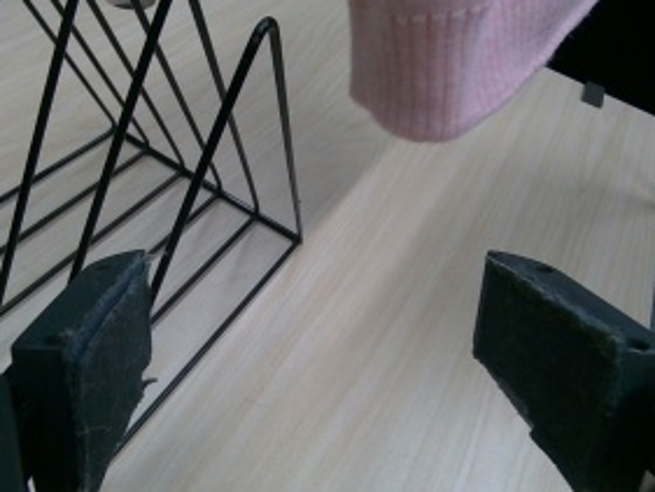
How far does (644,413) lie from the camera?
67 millimetres

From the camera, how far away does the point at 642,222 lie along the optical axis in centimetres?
44.7

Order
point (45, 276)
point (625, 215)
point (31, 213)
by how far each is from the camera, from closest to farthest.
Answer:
point (45, 276) → point (31, 213) → point (625, 215)

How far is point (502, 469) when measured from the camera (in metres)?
0.273

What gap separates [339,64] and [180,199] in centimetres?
24.2

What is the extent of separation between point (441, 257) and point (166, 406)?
209 millimetres

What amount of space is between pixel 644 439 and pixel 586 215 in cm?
40.6

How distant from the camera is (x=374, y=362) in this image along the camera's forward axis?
292 mm

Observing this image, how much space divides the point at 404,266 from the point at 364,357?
0.258ft

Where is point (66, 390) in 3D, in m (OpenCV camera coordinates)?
(-0.034, 0.019, 0.063)

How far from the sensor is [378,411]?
274 millimetres

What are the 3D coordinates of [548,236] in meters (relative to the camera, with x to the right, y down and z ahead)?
(0.166, -0.007, 0.405)

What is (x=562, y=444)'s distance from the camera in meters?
0.074

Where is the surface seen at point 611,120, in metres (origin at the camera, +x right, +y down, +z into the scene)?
(0.289, -0.129, 0.554)

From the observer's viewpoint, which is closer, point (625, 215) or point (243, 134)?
point (243, 134)

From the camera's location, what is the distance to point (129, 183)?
329 mm

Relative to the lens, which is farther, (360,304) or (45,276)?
(360,304)

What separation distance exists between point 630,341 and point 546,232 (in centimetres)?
37.0

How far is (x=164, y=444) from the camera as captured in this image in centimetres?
23.2

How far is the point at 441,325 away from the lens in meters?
0.323

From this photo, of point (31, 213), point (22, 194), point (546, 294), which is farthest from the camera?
point (31, 213)

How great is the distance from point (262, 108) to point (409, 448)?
0.285 metres

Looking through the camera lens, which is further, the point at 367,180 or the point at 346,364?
the point at 367,180
